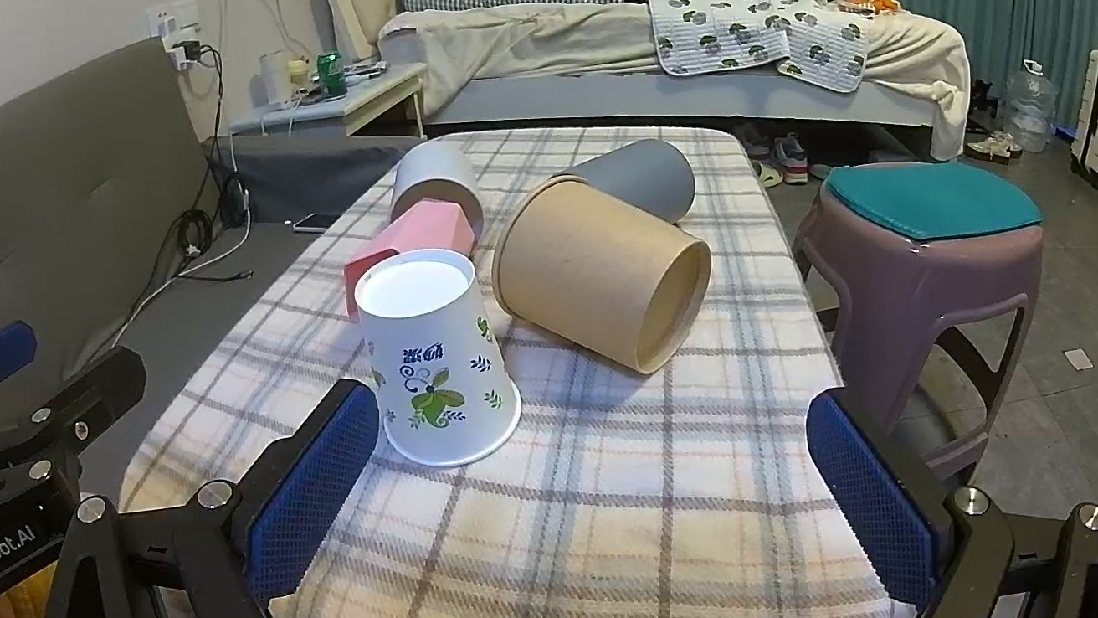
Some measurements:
Prompt: Guess the length of the brown cup at <583, 265>. In meters, please.
Response: 0.117

Prompt: width of the brown cup at <583, 265>? In meters, please.
Response: 0.075

Prompt: Let me know the depth of the white printed cup at <448, 398>. In meters, please.
Response: 0.204

Prompt: Of the purple stool and the plaid blanket at <653, 553>, which sits deeper in the scene?
Response: purple stool

